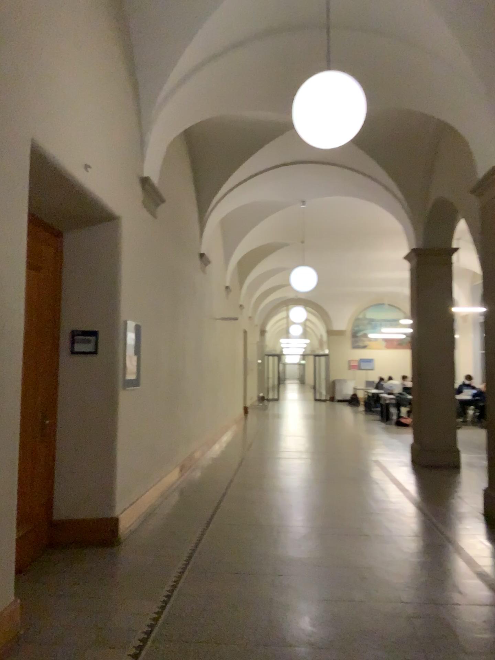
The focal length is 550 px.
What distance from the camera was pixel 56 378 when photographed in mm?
4512

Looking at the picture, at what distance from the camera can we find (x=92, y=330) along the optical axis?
4590 mm

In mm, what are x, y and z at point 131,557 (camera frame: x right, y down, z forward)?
(-840, 1710, 4043)

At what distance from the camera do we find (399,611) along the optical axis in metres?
3.19

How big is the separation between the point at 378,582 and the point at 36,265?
10.8 ft

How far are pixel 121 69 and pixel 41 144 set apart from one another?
84.2 inches

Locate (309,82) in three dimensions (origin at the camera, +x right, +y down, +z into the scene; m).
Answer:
(0.41, -1.56, 3.59)

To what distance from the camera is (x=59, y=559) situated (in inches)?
158

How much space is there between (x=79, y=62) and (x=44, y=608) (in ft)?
11.7

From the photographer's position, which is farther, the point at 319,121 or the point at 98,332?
the point at 98,332

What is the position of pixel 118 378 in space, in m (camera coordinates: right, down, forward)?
(-1.07, 0.47, 4.65)

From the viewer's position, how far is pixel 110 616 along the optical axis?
310cm

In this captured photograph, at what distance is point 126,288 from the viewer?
4871mm

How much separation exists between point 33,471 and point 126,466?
902mm

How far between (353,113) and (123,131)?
86.2 inches

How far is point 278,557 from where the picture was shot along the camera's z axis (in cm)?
403

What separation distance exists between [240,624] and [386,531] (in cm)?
198

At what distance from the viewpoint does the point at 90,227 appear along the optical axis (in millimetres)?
4637

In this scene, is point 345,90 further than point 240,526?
No

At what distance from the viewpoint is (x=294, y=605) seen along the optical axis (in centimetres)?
325
